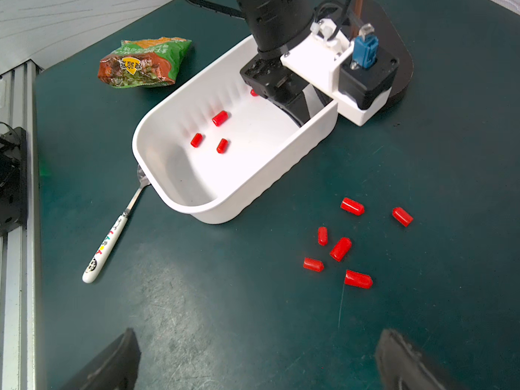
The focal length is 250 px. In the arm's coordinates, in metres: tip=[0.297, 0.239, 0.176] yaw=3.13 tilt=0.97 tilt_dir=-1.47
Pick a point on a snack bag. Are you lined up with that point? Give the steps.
Snack bag: pixel (146, 61)
Going straight down, the gripper lands at: (281, 352)
Error right in the picture ≈ -0.180 m
Error up in the picture ≈ 0.358 m
Picture right, in the arm's axes = (cos(yaw), sin(yaw)) = (cos(3.13), sin(3.13)) = (-1.000, 0.012)
Picture up, in the arm's axes = (-sin(yaw), cos(yaw)) = (-0.012, -1.000)
Move = error right * picture right + error up * picture up = -0.180 * (-1.000, 0.012) + 0.358 * (-0.012, -1.000) = (0.176, -0.360) m
Target = tip + move = (0.297, 0.239) + (0.176, -0.360) = (0.473, -0.121) m
Length of the move = sqrt(0.176^2 + (-0.360)^2) = 0.401 m
Lined up (within 0.02 m)? 0.401 >= 0.02, so no
